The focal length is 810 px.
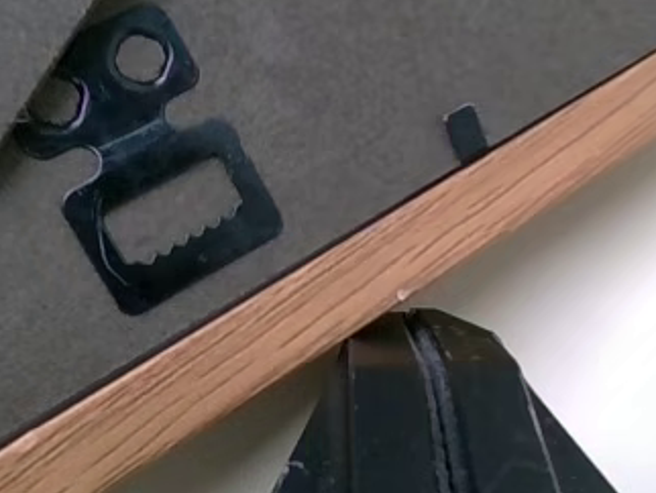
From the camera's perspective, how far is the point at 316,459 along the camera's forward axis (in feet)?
0.232

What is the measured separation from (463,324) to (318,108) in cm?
3.3

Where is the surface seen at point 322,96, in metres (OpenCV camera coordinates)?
(-0.001, -0.019, 0.101)

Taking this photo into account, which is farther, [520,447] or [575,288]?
[575,288]

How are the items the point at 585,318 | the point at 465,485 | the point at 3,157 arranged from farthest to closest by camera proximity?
the point at 585,318 > the point at 3,157 > the point at 465,485

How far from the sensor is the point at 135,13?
0.313 feet

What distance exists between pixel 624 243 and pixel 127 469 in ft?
0.260

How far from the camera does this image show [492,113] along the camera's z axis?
0.105 metres

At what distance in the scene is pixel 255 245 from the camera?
9.4 cm

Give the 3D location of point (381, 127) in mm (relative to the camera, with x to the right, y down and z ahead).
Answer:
(7, -15, 102)

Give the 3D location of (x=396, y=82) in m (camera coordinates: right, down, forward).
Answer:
(0.009, -0.021, 0.103)

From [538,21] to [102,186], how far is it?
6.2 centimetres

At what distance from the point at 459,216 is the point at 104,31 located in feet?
0.155

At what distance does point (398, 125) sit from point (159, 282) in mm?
36

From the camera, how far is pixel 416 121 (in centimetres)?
10.3

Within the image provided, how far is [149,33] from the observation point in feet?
0.314

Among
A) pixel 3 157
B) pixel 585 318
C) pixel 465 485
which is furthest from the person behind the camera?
pixel 585 318

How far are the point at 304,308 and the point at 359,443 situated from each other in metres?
0.024

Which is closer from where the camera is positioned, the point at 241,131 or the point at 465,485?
the point at 465,485

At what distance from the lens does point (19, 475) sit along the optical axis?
0.262ft

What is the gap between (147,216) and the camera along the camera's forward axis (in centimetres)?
9.1

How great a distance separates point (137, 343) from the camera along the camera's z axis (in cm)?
8.7
